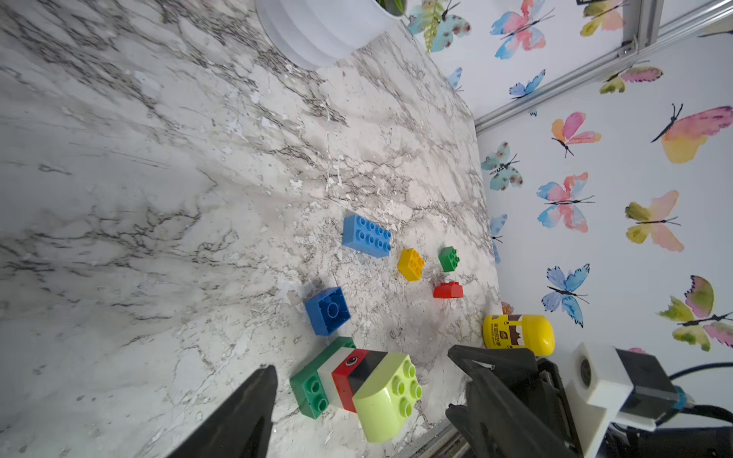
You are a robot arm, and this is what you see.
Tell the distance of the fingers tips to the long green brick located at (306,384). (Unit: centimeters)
I'd put it at 14.6 cm.
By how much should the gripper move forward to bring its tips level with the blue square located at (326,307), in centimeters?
About 12.1 cm, forward only.
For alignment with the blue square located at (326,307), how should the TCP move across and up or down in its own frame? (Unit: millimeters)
Move 39 mm left and 77 mm down.
